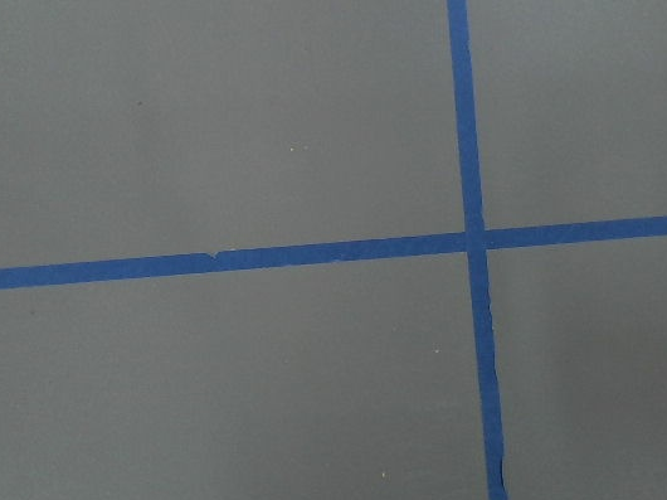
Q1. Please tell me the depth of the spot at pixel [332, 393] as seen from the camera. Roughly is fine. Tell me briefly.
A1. Looking through the camera, the spot at pixel [332, 393] is about 30 centimetres away.

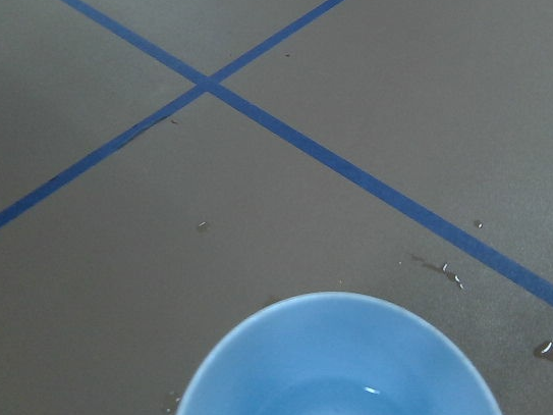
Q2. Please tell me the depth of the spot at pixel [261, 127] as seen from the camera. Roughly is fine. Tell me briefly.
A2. Looking through the camera, the spot at pixel [261, 127] is about 28 centimetres away.

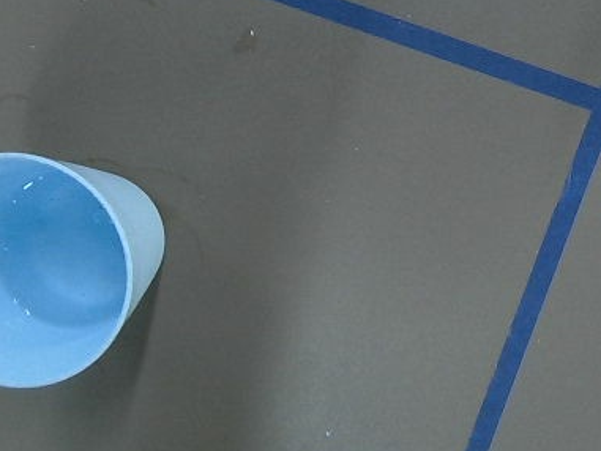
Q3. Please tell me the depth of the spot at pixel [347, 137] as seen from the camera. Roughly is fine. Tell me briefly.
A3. Looking through the camera, the spot at pixel [347, 137] is about 31 centimetres away.

